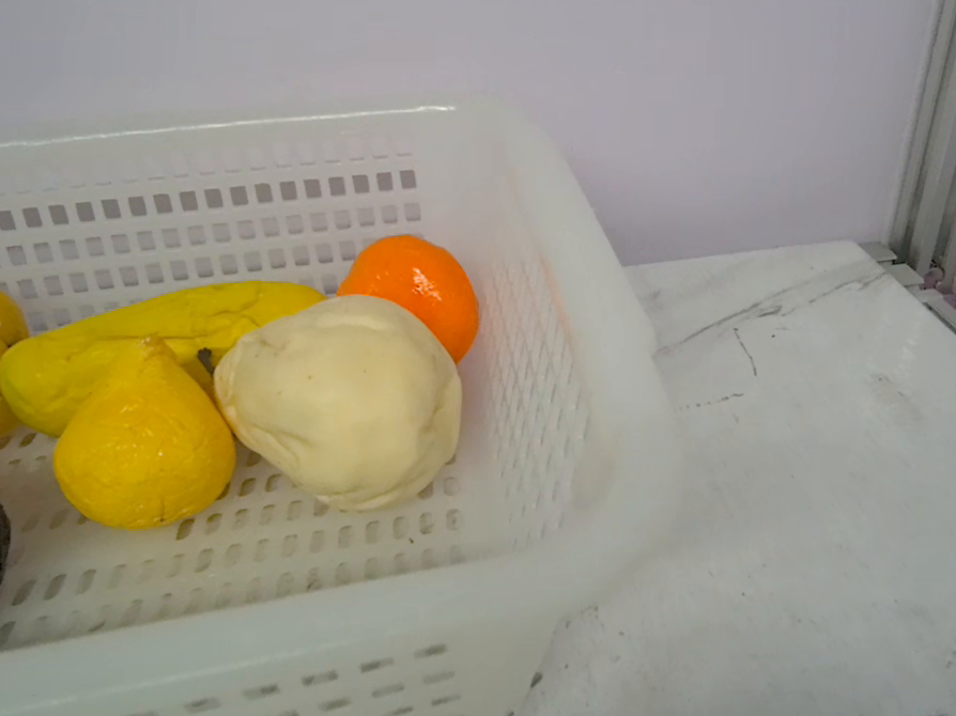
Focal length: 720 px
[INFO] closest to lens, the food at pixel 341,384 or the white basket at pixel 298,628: the white basket
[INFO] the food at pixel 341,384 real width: 7 centimeters
